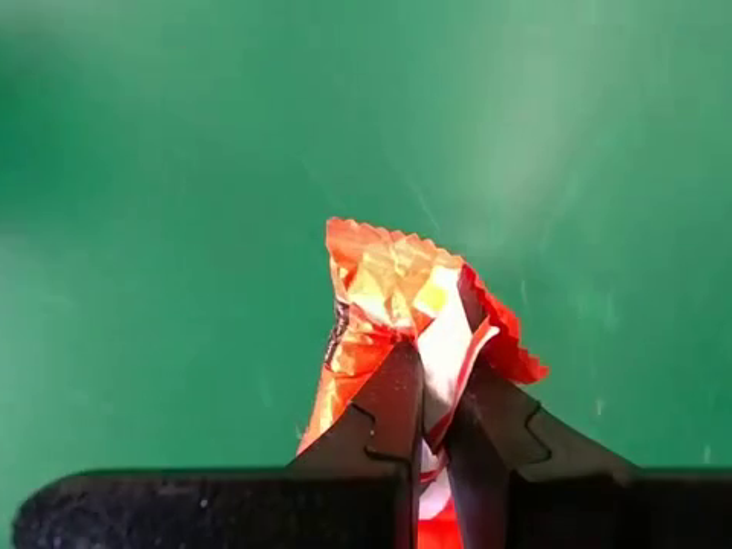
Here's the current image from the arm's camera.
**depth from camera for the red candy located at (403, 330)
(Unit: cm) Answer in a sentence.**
Seen from the camera, the red candy located at (403, 330) lies at a depth of 9.7 cm.

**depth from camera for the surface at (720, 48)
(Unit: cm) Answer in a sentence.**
Seen from the camera, the surface at (720, 48) lies at a depth of 17.1 cm.

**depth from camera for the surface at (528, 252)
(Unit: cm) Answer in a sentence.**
Seen from the camera, the surface at (528, 252) lies at a depth of 18.5 cm.

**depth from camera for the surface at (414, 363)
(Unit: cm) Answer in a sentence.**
Seen from the camera, the surface at (414, 363) lies at a depth of 9.3 cm.

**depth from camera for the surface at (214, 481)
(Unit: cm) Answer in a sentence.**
Seen from the camera, the surface at (214, 481) lies at a depth of 3.6 cm.

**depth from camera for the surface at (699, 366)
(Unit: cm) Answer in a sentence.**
Seen from the camera, the surface at (699, 366) lies at a depth of 18.7 cm.

